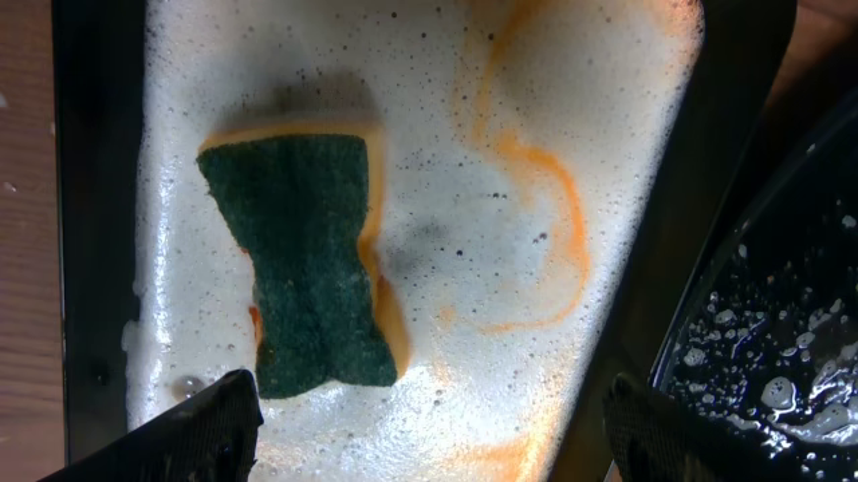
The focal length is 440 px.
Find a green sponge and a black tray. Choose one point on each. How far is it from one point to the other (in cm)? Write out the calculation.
Green sponge: at (309, 261), depth ~ 13.7 cm
Black tray: at (102, 241), depth ~ 15.5 cm
Difference across the image ~ 8.0 cm
Depth difference = 15.5 - 13.7 = 1.8 cm
Straight-line distance = sqrt(difference across the image**2 + depth difference**2) = sqrt(8.0**2 + 1.8**2) = 8.2 cm
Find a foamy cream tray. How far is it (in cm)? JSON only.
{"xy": [563, 93], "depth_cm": 15.5}
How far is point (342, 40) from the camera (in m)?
0.141
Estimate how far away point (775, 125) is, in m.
0.171
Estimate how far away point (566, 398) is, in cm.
19.4
